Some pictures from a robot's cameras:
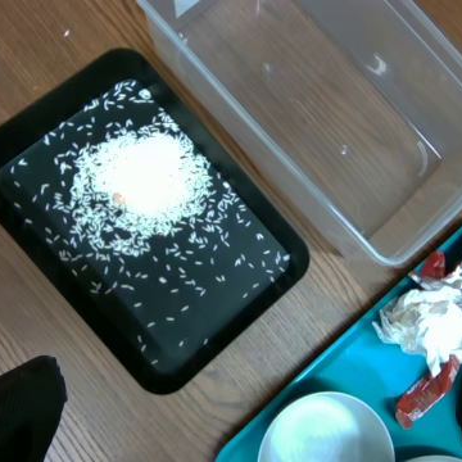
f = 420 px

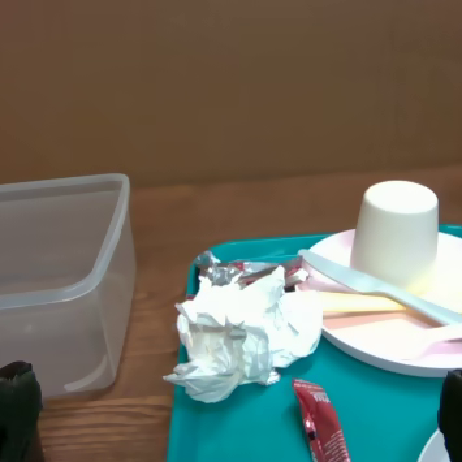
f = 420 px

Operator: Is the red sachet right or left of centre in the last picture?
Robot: right
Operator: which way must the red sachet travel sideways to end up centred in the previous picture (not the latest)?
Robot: left
